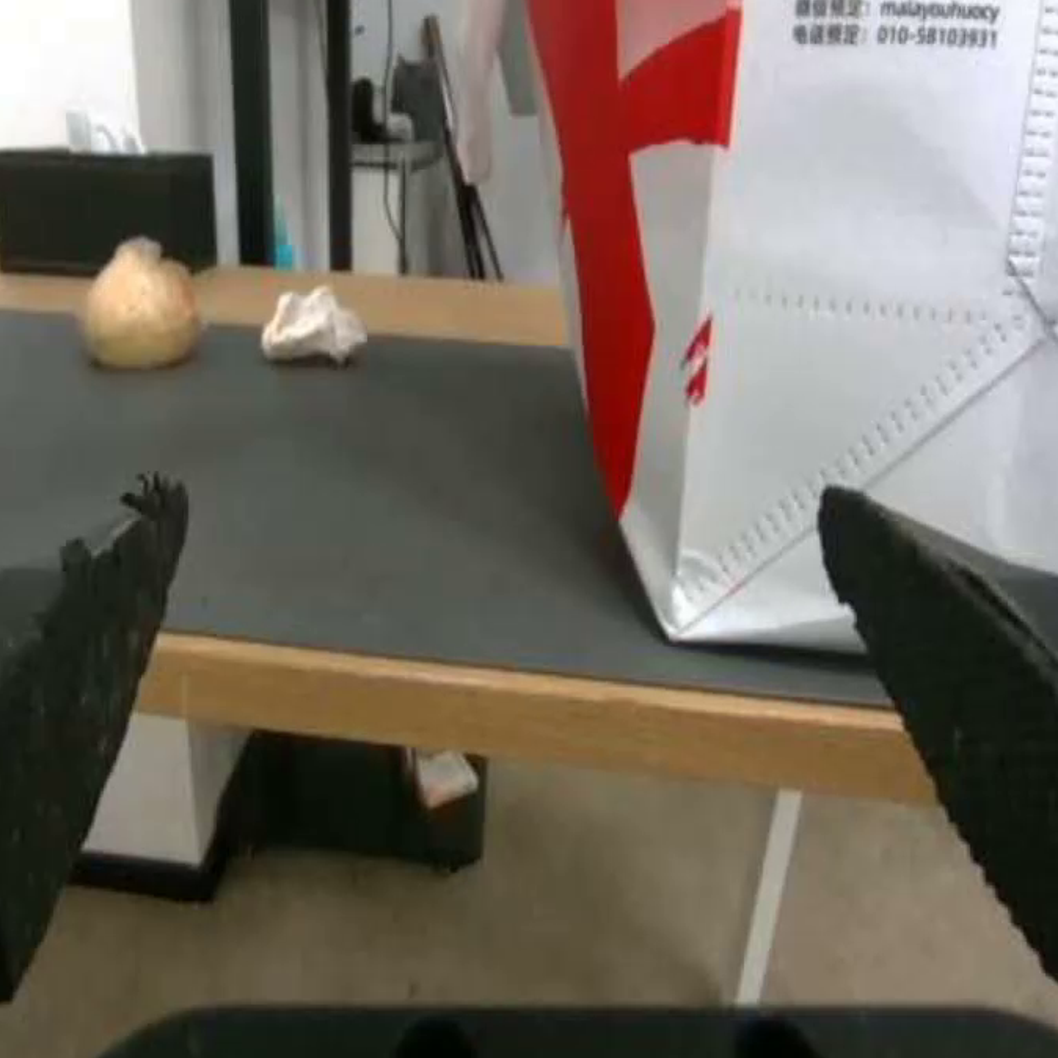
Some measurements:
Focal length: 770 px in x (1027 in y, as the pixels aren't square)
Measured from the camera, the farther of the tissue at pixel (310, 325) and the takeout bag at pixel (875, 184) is the tissue.
